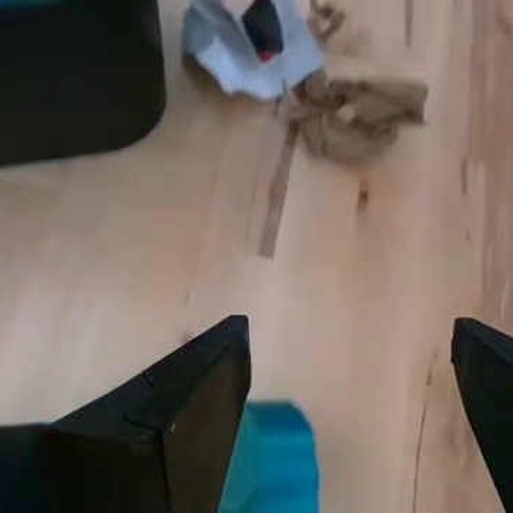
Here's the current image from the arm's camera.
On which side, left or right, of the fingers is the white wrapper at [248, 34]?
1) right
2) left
2) left
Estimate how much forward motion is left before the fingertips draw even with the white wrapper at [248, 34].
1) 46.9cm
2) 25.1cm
2) 25.1cm
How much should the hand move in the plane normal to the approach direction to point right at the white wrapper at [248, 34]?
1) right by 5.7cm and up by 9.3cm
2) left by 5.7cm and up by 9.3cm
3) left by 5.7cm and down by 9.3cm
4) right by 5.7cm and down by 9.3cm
2) left by 5.7cm and up by 9.3cm
